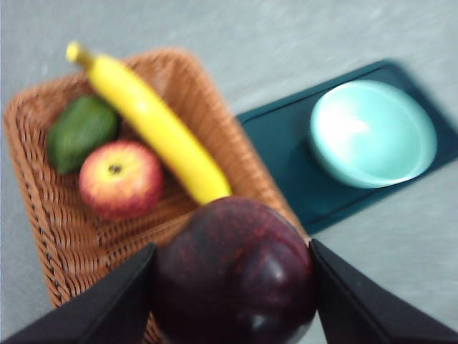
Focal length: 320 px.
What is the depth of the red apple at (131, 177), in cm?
26.0
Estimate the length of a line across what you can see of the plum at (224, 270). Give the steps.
Physical size ~ 5.0 cm
Endpoints: (153, 270), (311, 270)
Size in pixels = 311 - 153 = 158 px
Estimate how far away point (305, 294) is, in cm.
9.6
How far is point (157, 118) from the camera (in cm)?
31.3
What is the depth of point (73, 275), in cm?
25.8
